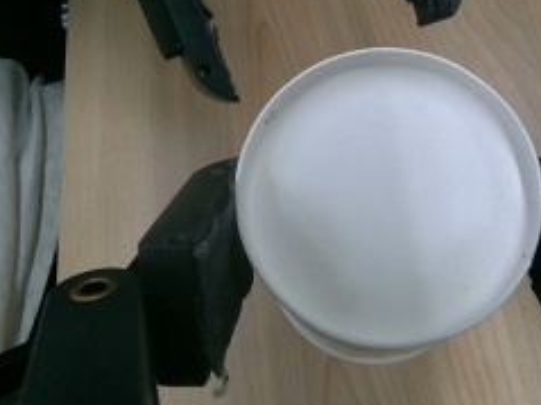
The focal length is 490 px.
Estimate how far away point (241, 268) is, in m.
0.087
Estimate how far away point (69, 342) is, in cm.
5.8
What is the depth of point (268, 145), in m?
0.088
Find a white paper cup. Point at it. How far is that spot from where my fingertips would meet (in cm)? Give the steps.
Where the fingertips would meet: pixel (384, 195), depth ~ 11.2 cm
White paper cup: pixel (390, 177), depth ~ 8.5 cm
Ahead = object depth - fingertip depth = 8.5 - 11.2 = -2.7 cm
Right of the fingertips ~ -0.1 cm
Down from the fingertips ~ -0.5 cm
Total distance = sqrt(ahead**2 + right**2 + down**2) = sqrt((-2.7)**2 + (-0.1)**2 + (-0.5)**2) = 2.7 cm
